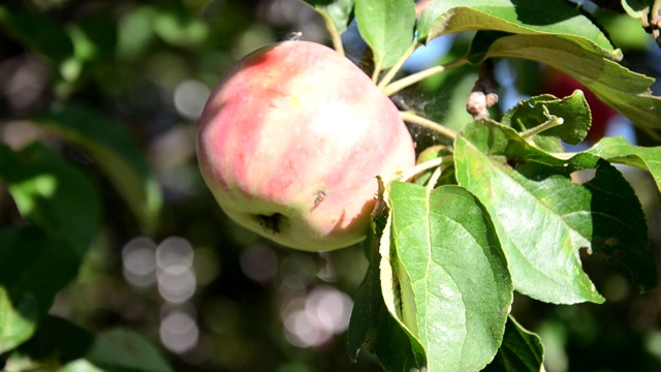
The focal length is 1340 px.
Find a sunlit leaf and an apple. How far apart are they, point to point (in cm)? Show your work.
Sunlit leaf: at (553, 213), depth ≈ 39.5 cm
Apple: at (301, 145), depth ≈ 38.6 cm
Offset in the image plane ≈ 7.7 cm
Depth offset = 39.5 - 38.6 = 0.9 cm
Total distance = √(offset in the image plane² + depth offset²) = √(7.7² + 0.9²) = 7.8 cm
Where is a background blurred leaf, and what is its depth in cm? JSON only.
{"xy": [109, 156], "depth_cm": 64.0}
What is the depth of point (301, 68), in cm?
40.0
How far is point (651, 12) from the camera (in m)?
0.408
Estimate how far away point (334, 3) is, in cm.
43.5
